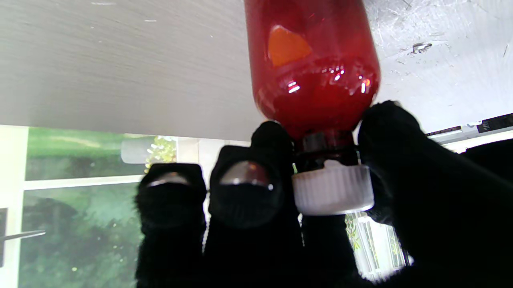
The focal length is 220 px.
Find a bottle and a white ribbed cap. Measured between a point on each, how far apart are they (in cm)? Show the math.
Bottle: at (316, 74), depth ≈ 8.5 cm
White ribbed cap: at (332, 188), depth ≈ 8.2 cm
Difference across the image ≈ 4.4 cm
Depth difference = 8.5 − 8.2 = 0.3 cm
Total distance = √(difference across the image² + depth difference²) = √(4.4² + 0.3²) = 4.4 cm
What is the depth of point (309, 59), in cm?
8.5
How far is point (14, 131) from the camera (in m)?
0.295
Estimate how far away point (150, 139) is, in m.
0.422
